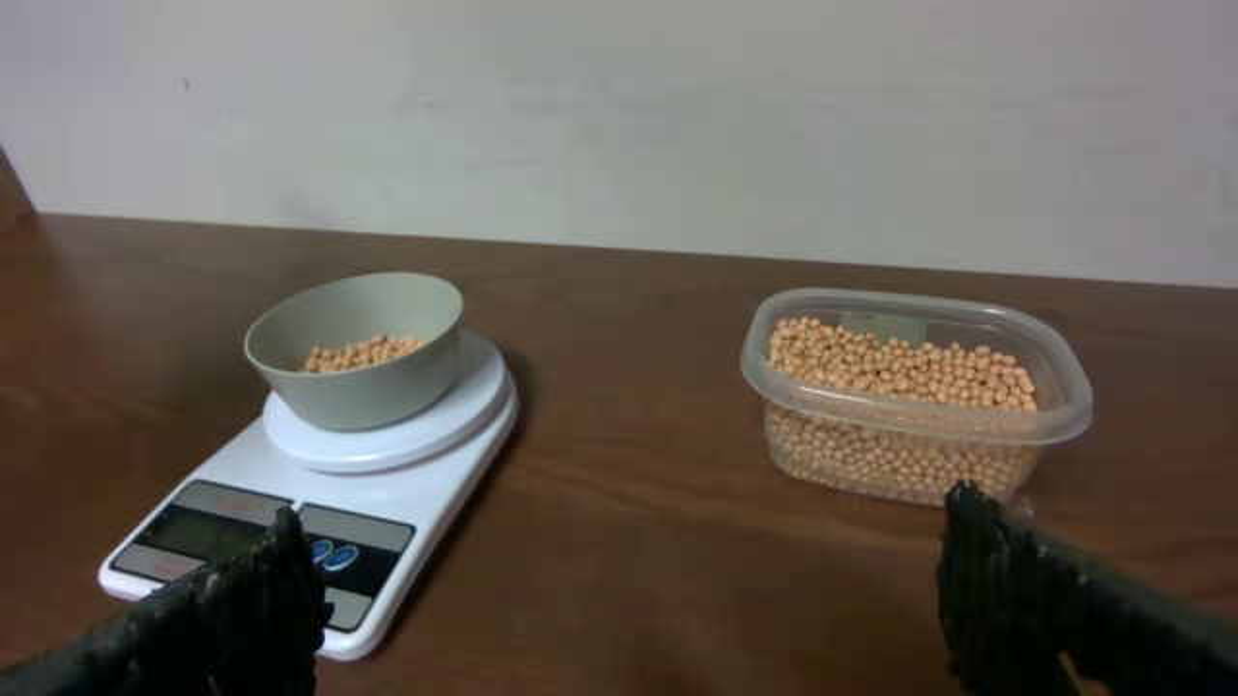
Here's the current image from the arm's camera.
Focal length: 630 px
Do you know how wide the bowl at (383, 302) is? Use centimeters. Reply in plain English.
Measured across, the bowl at (383, 302) comes to 9.9 cm.

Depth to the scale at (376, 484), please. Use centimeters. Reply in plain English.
The z-distance from the camera to the scale at (376, 484) is 32.9 cm.

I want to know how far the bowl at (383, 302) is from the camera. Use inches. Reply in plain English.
The bowl at (383, 302) is at a depth of 16.1 in.

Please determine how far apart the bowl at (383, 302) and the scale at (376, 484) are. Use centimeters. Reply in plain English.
The straight-line distance between the bowl at (383, 302) and the scale at (376, 484) is 13.2 cm.

